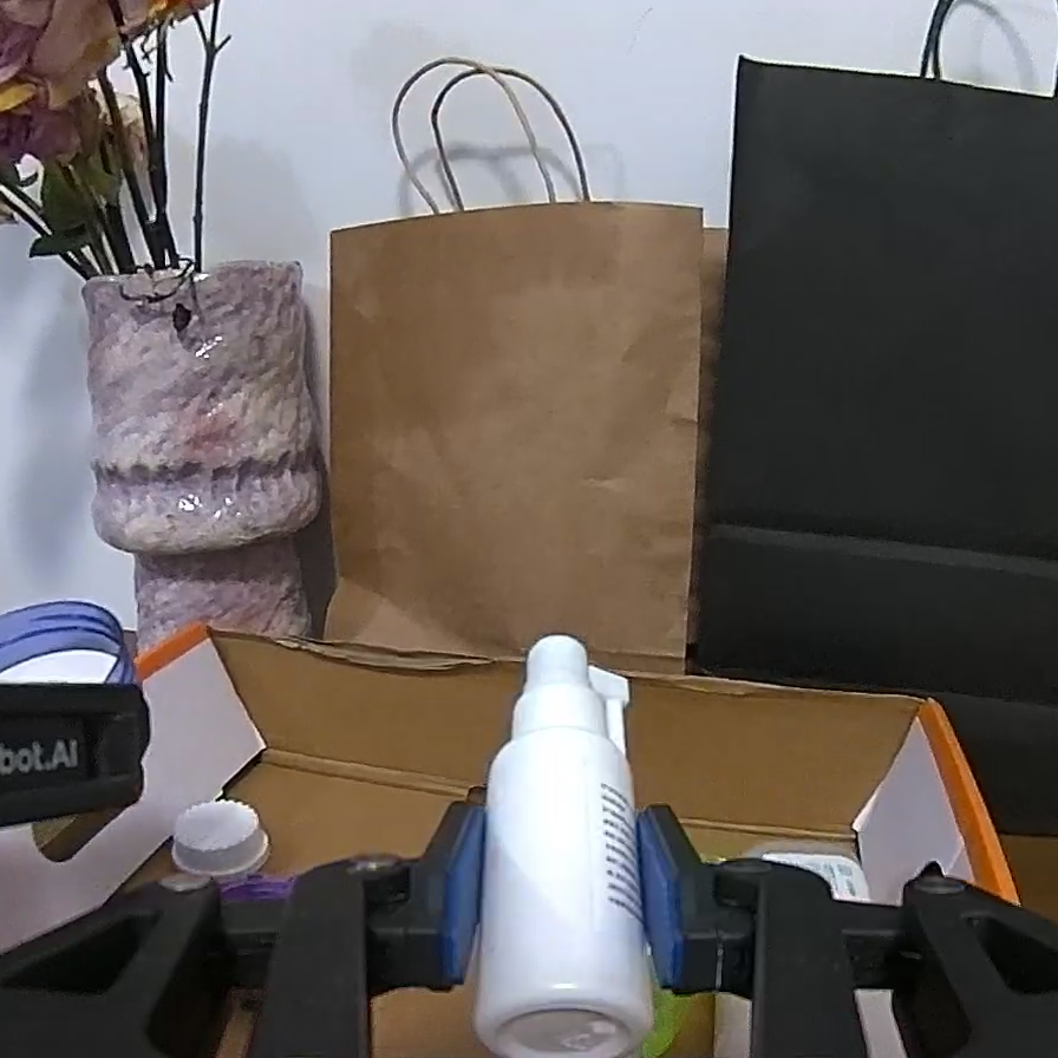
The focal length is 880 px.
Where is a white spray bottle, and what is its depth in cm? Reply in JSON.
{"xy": [562, 864], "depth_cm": 12.3}
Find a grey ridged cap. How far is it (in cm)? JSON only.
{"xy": [220, 837], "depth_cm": 32.0}
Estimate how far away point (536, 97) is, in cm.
41.4
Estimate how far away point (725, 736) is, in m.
0.352
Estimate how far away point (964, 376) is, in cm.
31.5
